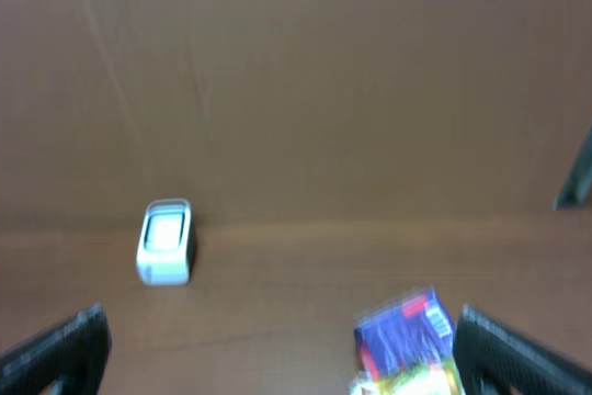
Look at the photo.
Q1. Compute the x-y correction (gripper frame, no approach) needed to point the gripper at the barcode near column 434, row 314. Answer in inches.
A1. 7.8 to the right, then 10.1 down

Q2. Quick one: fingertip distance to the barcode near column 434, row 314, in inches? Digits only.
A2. 16.8

